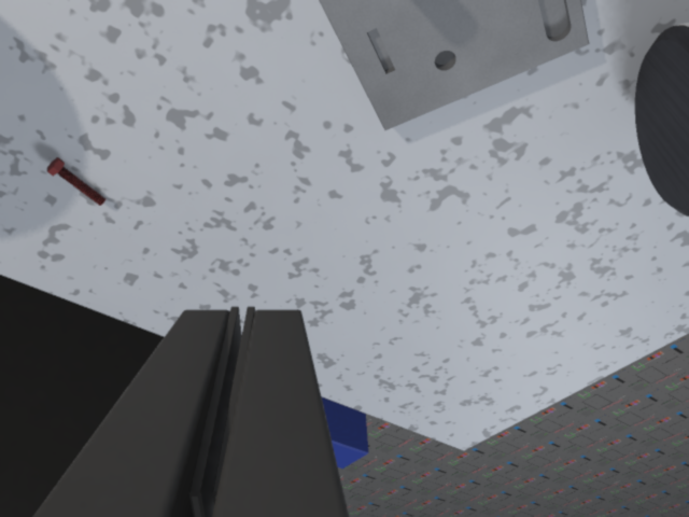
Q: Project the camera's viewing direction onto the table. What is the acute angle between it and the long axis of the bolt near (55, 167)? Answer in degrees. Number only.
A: 32
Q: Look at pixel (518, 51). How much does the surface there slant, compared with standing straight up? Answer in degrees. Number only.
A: 90
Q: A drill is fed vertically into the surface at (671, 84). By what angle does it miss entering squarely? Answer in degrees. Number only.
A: 90
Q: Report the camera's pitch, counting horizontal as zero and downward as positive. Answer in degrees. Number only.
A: 44
